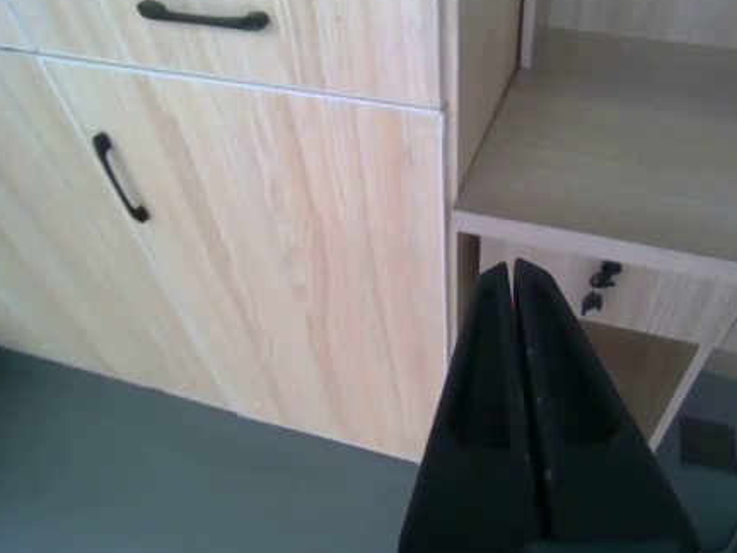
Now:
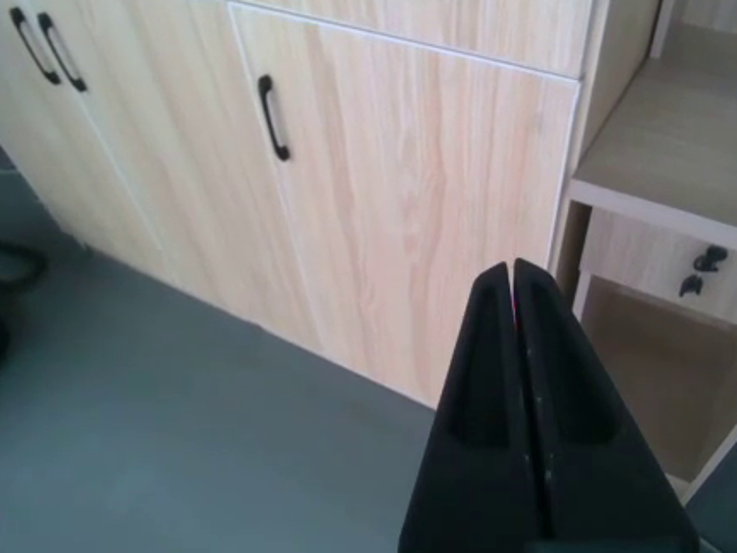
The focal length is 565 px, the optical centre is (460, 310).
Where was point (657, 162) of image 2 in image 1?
[539, 180]
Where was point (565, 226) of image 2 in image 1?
[456, 258]
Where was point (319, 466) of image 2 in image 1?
[247, 532]
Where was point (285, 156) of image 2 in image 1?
[143, 216]
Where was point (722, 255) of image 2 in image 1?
[616, 269]
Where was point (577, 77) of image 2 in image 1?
[438, 107]
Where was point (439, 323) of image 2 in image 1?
[347, 366]
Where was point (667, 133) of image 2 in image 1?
[546, 147]
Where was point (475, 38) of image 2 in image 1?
[322, 76]
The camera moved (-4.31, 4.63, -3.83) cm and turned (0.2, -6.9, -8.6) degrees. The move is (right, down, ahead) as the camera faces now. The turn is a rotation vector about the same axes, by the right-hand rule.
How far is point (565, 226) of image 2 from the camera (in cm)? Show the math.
In image 1: (456, 258)
Lens distortion: small
With the camera's turn undone = (456, 258) rotated by (-0.2, 6.9, 8.6) degrees = (532, 265)
Shift in y = 265 - 226 = 39 px
Pixels from centre = 265 - 310 = -45 px
Depth = (focal length × move down - pixels from centre × move ahead) / shift = (565 × 4.63 - (-45) × (-3.83)) / 39 = (2615.95 - 172.35) / 39 = 2443.6 / 39 = 62.7 cm
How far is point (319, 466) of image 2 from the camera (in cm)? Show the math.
In image 1: (247, 532)
Lens distortion: small
With the camera's turn undone = (247, 532) rotated by (-0.2, 6.9, 8.6) degrees = (292, 497)
Shift in y = 497 - 466 = 31 px
Pixels from centre = 497 - 310 = 187 px
Depth = (focal length × move down - pixels from centre × move ahead) / shift = (565 × 4.63 - 187 × (-3.83)) / 31 = (2615.95 - (-716.21)) / 31 = 3332.16 / 31 = 107.5 cm
